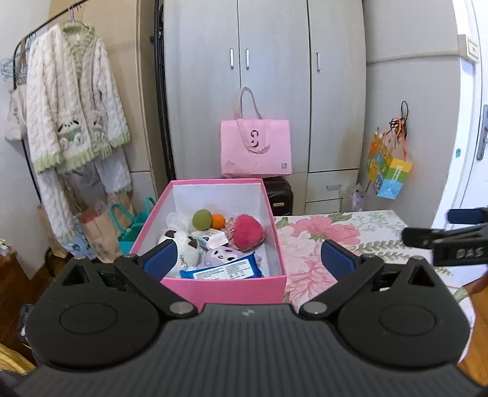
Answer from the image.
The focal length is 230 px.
**The green ball: how wide, in mm? Roughly is fine. Say it as you would aloud.**
Forty millimetres

**Between the pink pompom at pixel <248, 231> and the pink box at pixel <229, 197>, how far is it, in mm? Roughly is fine. Say it as you would aloud.**
One hundred eighteen millimetres

**distance camera the green ball
Give it in mm. Roughly is fine. Say it as you would aloud.**
Four hundred thirty-nine millimetres

